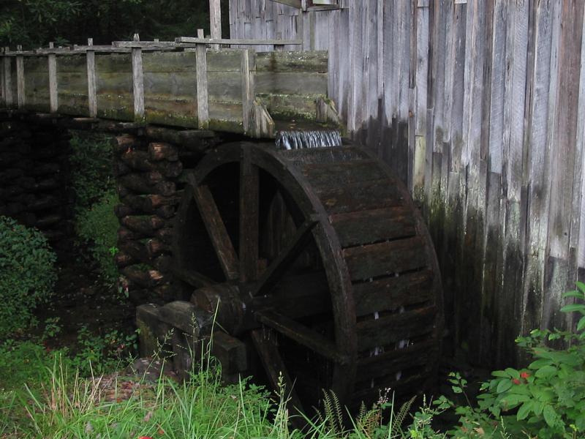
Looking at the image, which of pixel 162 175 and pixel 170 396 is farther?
pixel 162 175

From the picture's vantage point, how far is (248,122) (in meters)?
6.29

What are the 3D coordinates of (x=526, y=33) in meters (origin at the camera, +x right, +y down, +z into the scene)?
(1.60, -1.27, 5.01)

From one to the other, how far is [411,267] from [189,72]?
2.87 metres

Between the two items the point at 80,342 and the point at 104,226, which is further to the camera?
the point at 104,226

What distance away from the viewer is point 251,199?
6.50 m

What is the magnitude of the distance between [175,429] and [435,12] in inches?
148

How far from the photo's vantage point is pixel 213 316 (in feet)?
20.6

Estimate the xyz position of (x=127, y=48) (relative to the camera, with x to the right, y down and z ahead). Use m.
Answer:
(-1.72, -1.78, 7.65)

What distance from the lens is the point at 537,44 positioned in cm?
495

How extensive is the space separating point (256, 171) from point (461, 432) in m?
3.08

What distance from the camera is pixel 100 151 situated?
48.0ft

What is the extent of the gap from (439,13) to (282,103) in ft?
5.62

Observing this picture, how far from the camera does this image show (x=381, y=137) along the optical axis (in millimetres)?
6395

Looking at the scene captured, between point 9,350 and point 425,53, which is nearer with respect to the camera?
point 425,53

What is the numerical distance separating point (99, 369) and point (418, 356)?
344cm

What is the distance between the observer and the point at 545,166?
498 cm

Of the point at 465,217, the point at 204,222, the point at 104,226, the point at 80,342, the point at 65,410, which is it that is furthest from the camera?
the point at 104,226

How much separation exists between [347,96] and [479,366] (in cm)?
264

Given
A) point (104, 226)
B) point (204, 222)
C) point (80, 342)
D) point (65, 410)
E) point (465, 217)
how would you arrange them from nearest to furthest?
point (65, 410)
point (465, 217)
point (204, 222)
point (80, 342)
point (104, 226)

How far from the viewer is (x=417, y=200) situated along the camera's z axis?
20.2 ft

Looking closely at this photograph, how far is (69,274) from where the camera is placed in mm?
11305

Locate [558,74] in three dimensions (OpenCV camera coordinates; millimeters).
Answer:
(1750, -956, 4824)
